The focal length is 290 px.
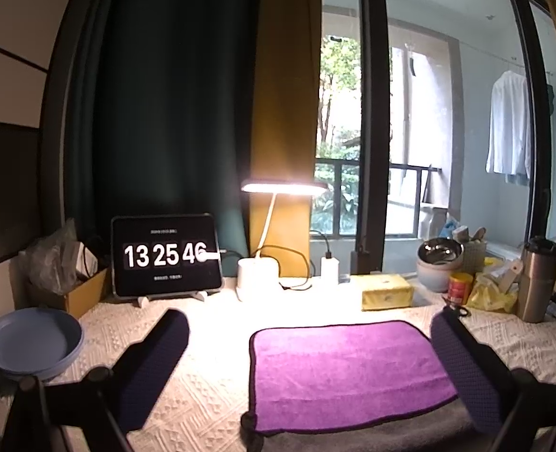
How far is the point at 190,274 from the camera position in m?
0.620

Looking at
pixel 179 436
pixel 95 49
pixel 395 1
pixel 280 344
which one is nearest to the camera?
pixel 179 436

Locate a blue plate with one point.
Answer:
(31, 342)

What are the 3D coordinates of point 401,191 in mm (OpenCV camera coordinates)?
(1155, -335, 2559)

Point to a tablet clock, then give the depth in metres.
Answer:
(167, 254), 0.613 metres

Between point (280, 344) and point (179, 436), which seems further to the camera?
point (280, 344)

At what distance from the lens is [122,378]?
69mm

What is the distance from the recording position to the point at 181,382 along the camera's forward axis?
33.8 cm

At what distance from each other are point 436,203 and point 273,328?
240.3cm

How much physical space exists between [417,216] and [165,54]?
242.7cm

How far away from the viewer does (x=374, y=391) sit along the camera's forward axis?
0.319 meters

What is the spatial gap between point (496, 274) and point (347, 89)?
81.84 inches

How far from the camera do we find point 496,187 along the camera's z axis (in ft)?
6.805

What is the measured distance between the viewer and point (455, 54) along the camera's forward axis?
1957 mm

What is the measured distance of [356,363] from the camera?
383 millimetres

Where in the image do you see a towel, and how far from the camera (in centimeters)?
(347, 376), 35.7 centimeters

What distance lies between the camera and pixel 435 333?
0.097 metres

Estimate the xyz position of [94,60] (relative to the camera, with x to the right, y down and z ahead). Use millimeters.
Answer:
(-457, -399, 519)

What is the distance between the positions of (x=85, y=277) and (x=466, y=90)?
285.4 centimetres

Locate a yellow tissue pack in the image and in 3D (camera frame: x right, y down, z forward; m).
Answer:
(385, 292), at (0.220, 0.138, 0.558)

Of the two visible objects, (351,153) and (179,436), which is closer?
(179,436)

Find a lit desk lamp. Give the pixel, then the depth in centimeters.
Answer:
(257, 276), 64.4 centimeters
